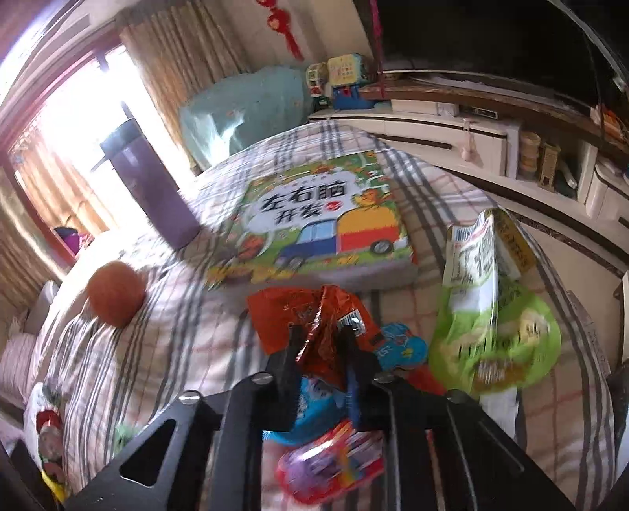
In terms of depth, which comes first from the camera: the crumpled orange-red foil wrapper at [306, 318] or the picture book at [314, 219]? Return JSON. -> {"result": "crumpled orange-red foil wrapper"}
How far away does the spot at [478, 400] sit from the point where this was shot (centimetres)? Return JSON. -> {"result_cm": 8.6}
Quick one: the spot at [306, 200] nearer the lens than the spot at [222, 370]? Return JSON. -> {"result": false}
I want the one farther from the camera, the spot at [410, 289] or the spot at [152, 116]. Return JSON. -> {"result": "spot at [152, 116]"}
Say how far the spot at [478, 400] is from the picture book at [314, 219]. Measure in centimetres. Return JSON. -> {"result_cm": 16.8}
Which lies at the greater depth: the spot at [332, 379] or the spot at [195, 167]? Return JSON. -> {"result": "spot at [195, 167]"}
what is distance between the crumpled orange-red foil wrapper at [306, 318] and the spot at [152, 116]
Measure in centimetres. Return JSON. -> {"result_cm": 226.0}
